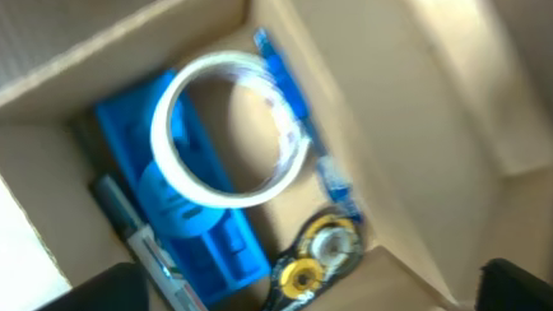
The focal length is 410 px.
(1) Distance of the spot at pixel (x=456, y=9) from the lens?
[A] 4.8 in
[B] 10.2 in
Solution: [B]
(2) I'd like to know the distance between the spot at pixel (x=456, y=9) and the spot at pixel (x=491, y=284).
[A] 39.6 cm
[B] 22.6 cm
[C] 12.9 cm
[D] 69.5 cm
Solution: [B]
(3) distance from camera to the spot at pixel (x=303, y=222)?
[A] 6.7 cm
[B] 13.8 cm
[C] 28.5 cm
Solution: [C]
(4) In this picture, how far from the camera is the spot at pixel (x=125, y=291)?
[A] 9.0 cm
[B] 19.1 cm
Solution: [A]
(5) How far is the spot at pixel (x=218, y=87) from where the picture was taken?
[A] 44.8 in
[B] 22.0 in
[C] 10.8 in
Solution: [C]
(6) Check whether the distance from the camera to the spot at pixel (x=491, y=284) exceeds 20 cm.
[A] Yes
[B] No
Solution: [B]
